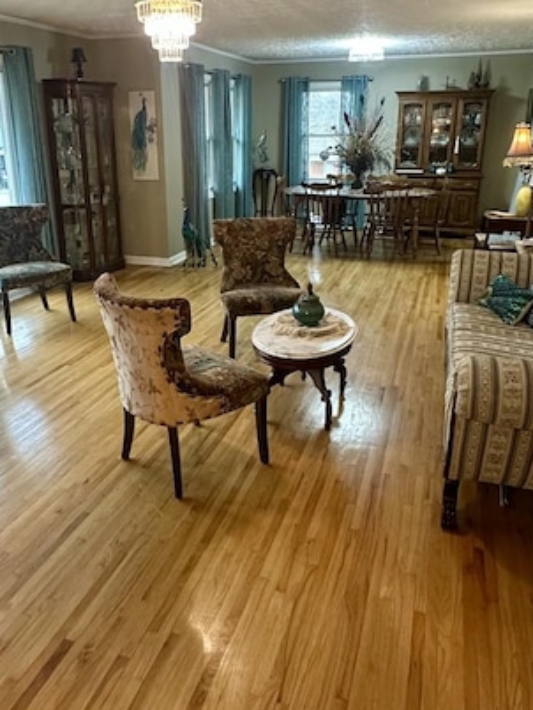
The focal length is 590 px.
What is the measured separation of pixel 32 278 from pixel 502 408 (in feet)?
12.6

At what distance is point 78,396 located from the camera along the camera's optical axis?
11.9 feet

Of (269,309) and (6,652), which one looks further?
(269,309)

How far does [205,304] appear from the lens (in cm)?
549

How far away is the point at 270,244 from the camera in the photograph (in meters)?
4.36

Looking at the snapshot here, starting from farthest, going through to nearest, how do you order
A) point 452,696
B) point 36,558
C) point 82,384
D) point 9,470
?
point 82,384 → point 9,470 → point 36,558 → point 452,696

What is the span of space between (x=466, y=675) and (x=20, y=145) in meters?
5.52

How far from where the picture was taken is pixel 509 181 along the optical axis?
339 inches

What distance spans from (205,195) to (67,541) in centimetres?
596

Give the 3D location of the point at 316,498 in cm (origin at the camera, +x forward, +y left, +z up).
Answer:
(270, -22, -64)

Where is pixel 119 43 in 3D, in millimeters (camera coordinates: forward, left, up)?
(6016, 1584, 3330)

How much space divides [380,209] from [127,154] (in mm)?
3621

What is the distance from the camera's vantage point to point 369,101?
8.89 m

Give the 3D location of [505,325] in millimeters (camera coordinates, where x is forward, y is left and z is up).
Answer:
(3567, -1402, 186)

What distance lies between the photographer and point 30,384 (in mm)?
3790

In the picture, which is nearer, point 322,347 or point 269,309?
point 322,347

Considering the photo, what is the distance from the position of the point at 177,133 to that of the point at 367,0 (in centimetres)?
271

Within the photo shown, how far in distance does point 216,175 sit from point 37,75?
9.78ft

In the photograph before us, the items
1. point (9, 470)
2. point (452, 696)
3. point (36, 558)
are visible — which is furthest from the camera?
point (9, 470)

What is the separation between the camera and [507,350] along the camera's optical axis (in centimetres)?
313

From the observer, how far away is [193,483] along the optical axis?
280cm

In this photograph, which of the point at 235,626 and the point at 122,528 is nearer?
the point at 235,626

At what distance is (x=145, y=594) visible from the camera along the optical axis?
213cm
